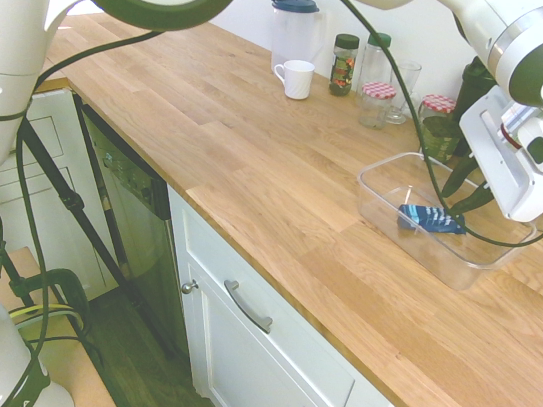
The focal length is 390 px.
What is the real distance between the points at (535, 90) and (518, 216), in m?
0.175
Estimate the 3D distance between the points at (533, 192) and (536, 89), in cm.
13.9
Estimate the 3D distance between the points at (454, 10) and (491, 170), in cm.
22.4
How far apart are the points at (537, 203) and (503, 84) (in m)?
0.162
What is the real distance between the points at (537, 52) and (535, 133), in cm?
12.8
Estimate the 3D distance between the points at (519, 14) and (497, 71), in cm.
5.7
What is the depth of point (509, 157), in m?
0.526
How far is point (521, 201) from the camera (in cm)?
48.8
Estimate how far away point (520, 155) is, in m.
0.502
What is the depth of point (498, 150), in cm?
54.3
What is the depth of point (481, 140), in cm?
57.7
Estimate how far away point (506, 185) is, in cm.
51.9
